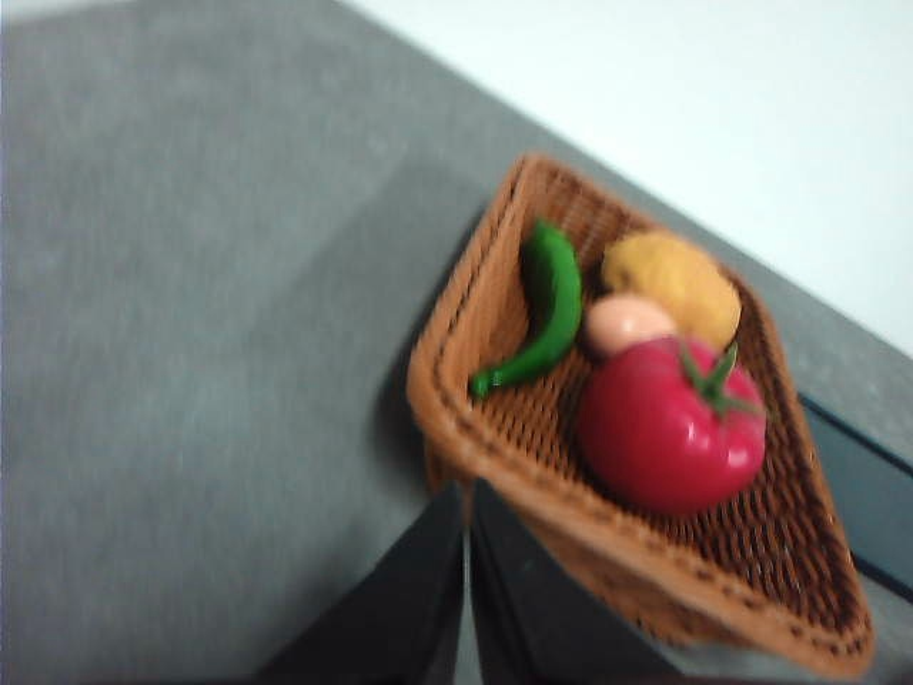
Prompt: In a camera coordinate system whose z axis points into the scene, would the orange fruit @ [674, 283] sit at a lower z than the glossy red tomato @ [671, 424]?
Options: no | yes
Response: no

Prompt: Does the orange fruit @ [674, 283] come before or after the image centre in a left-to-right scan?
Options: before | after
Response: after

